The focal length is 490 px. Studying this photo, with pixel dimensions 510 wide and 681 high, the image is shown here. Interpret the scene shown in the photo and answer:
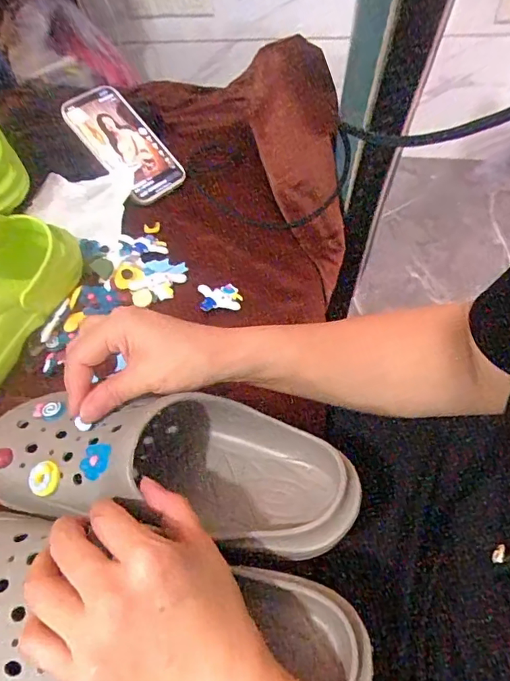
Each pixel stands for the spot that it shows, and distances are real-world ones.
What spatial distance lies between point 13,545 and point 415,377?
12.42 inches

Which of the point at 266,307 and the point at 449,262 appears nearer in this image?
the point at 266,307

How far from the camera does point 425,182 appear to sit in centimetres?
154.7

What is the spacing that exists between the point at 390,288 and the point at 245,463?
1083mm

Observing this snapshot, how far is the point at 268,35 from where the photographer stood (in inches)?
64.24

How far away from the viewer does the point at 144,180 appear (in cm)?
63.1

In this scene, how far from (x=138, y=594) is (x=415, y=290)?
4.200ft

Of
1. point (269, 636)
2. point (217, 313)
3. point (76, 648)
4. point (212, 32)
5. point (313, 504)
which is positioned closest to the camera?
point (76, 648)

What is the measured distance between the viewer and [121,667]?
0.770 ft

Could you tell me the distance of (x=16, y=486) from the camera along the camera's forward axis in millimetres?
363

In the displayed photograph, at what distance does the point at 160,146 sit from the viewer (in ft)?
2.16

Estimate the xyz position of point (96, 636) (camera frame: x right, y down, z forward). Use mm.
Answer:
(-75, 141, 232)

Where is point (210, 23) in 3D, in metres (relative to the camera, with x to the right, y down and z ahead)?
(-0.137, -0.966, 1.492)

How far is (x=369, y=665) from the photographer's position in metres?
0.29

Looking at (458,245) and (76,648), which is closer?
(76,648)

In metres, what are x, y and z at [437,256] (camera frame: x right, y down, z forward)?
(0.523, -0.241, 1.401)

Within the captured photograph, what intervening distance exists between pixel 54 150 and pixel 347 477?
555mm

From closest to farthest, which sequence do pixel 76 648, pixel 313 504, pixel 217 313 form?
1. pixel 76 648
2. pixel 313 504
3. pixel 217 313

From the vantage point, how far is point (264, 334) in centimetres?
37.1

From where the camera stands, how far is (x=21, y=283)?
54.5cm

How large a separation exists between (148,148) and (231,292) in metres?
0.27

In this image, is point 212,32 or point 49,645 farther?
point 212,32

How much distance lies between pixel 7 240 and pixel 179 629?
17.12 inches
